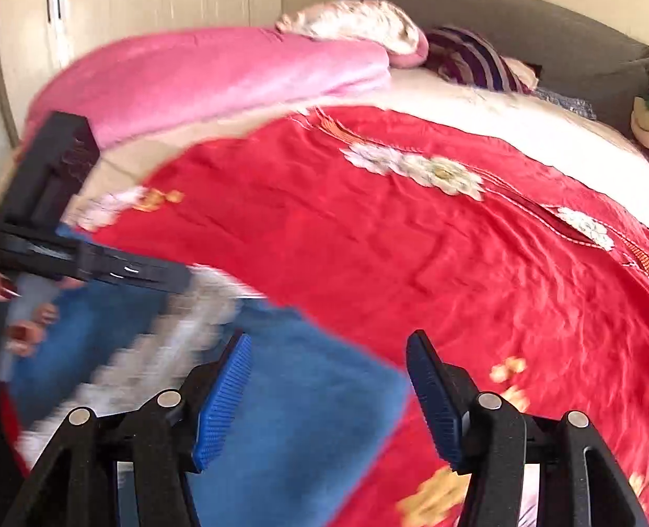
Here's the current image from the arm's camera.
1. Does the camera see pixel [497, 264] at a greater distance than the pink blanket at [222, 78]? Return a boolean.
False
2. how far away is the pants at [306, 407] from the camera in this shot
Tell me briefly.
It's 6.8in away.
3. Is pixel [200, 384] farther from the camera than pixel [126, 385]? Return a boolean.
False
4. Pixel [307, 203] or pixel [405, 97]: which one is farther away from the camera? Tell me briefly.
I'd go with pixel [405, 97].
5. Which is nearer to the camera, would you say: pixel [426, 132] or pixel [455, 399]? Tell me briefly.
The nearer one is pixel [455, 399].
